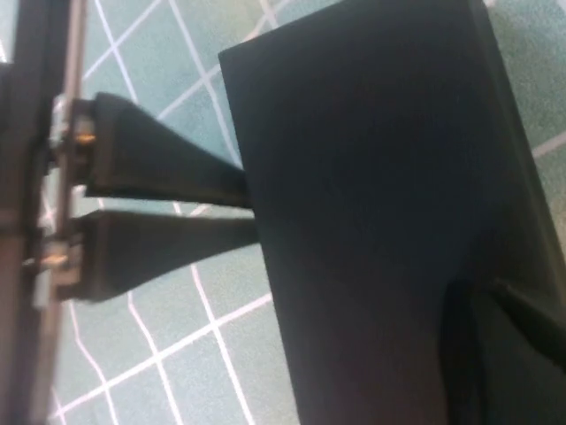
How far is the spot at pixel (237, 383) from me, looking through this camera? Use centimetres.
23.3 centimetres, roughly.
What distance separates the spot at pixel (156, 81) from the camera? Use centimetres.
24.1 centimetres.
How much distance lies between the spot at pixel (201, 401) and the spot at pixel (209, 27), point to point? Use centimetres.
~16.3 centimetres
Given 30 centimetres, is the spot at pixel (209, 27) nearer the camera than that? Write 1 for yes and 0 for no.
1
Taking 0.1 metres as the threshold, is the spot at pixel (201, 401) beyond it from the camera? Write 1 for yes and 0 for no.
1
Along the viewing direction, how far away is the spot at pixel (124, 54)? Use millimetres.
Depth: 259 millimetres.
